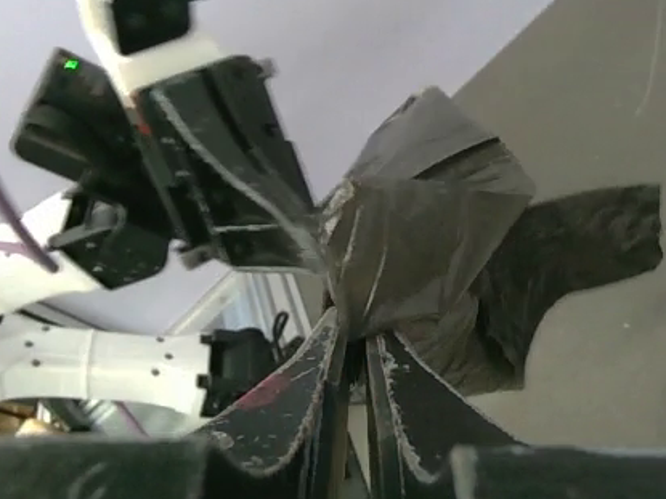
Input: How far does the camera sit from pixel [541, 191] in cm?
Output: 63.2
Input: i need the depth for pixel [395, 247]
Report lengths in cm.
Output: 12.7
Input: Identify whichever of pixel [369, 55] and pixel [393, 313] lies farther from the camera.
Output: pixel [369, 55]
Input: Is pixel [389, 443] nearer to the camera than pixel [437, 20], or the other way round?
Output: pixel [389, 443]
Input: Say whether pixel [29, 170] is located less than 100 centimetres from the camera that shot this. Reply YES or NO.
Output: YES
